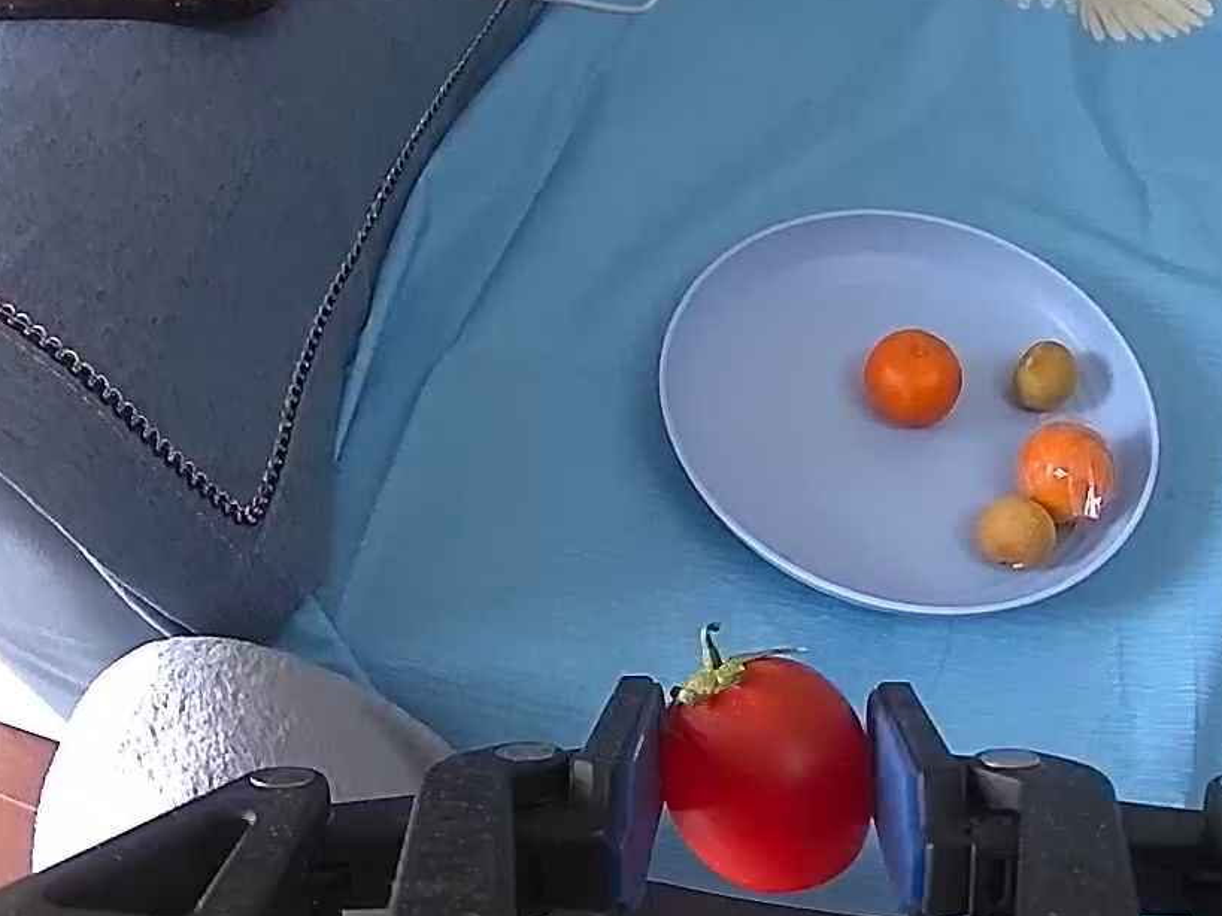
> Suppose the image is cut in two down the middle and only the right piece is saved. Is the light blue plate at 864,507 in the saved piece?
Yes.
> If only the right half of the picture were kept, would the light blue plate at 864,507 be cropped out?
No.
